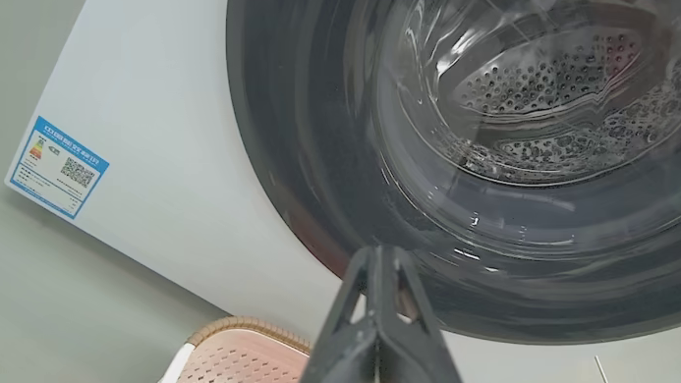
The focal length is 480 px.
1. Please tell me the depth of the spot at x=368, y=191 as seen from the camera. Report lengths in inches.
17.1in
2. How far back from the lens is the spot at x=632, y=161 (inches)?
16.3in
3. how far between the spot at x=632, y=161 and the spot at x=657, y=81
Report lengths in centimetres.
7.4cm
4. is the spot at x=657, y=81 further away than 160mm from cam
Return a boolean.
true
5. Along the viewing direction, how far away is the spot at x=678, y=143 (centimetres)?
38.9cm
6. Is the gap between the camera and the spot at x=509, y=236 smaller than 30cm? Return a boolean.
false
